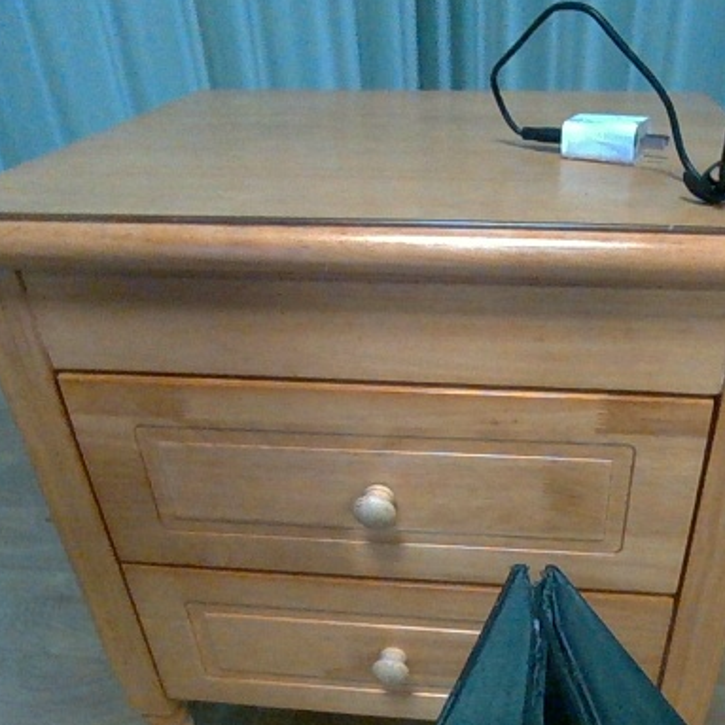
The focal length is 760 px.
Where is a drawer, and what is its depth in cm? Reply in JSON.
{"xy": [229, 483], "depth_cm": 46.3}
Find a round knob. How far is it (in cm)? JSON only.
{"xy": [375, 504], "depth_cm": 43.7}
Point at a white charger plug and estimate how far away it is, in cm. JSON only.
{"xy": [606, 137], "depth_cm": 45.5}
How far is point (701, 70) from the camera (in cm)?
121.7
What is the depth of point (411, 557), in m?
0.482
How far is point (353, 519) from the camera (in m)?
0.469
